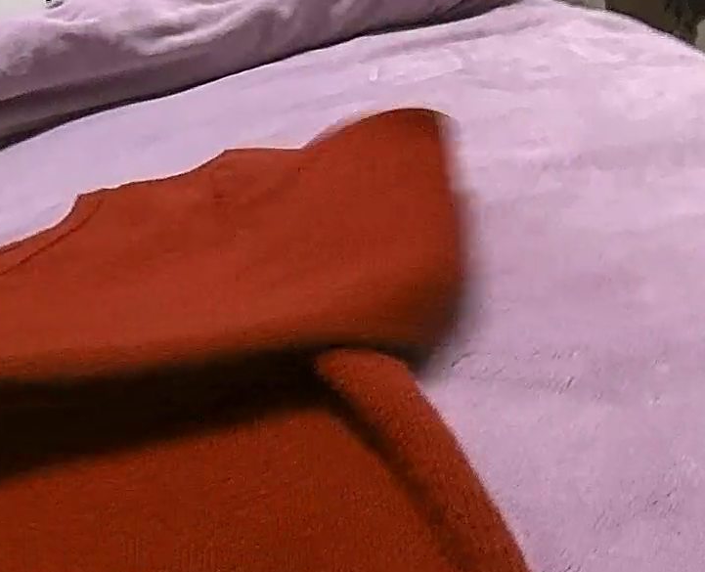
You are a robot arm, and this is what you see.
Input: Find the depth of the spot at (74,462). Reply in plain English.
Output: It's about 199 millimeters away.
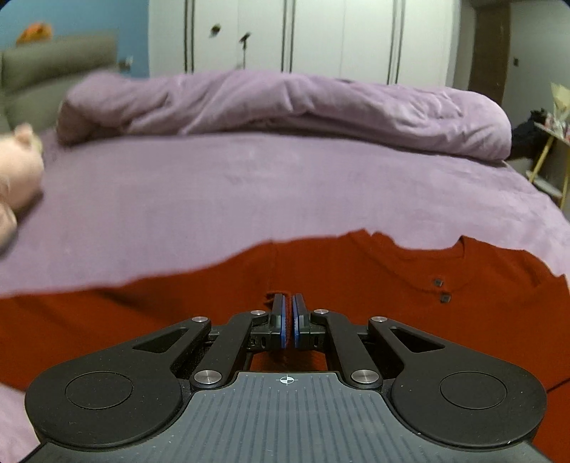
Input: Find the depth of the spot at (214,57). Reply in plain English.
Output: It's about 1665 millimeters away.
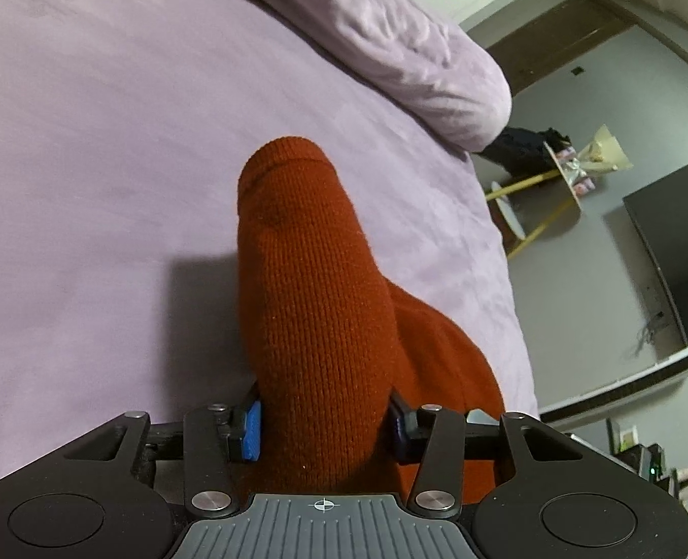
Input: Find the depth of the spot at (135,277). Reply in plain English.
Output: It's about 192 millimeters away.
